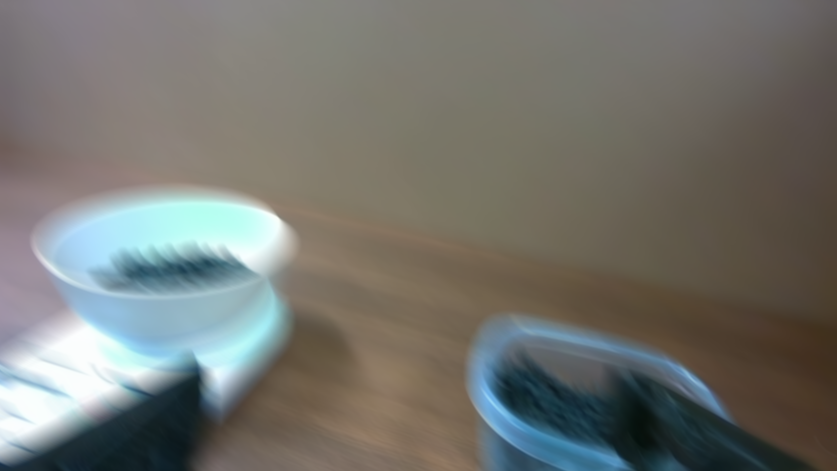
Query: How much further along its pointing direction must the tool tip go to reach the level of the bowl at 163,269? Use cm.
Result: Roughly 23.8 centimetres.
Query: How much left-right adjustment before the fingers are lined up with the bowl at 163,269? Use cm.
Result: Left by 21.2 centimetres.
